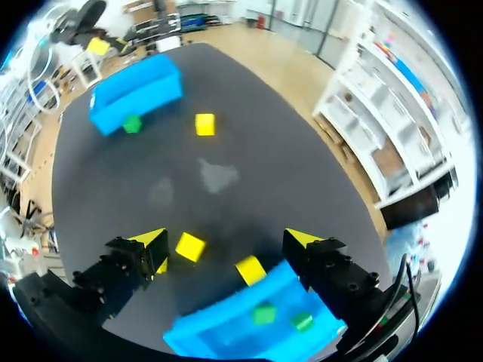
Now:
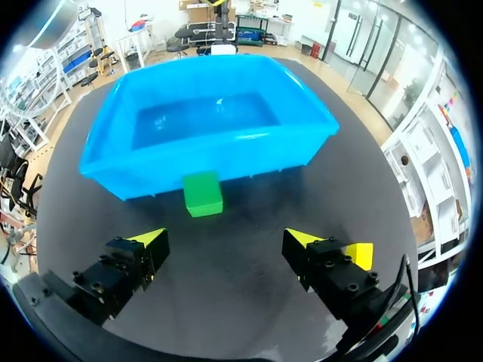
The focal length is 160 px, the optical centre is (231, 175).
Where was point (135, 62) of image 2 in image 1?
[91, 74]
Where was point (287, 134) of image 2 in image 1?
[154, 86]
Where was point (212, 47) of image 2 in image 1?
[158, 42]
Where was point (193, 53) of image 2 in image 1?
[142, 51]
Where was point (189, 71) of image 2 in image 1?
[127, 75]
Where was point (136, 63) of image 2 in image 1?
[92, 74]
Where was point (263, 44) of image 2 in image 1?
[207, 27]
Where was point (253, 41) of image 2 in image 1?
[197, 26]
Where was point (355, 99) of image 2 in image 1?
[304, 58]
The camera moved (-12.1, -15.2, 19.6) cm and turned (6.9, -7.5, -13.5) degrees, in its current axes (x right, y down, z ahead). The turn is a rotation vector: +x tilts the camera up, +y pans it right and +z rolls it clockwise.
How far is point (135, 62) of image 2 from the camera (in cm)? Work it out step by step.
Same point in image 1: (91, 74)
Lens distortion: too large to triangulate
Depth ≈ 183.2 cm
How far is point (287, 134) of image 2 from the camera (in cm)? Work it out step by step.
Same point in image 1: (154, 86)
Lens distortion: too large to triangulate
Depth ≈ 10.9 cm
